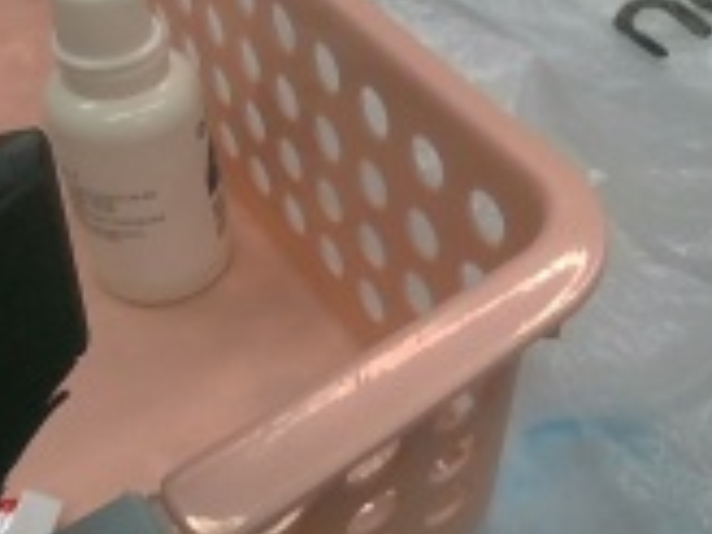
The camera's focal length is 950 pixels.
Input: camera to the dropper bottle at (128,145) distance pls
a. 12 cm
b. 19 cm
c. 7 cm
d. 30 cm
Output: b
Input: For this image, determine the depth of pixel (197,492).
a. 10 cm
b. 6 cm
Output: a
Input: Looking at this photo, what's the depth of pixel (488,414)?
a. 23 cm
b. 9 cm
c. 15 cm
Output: c
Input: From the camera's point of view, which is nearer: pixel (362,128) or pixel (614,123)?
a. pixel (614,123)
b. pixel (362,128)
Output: b
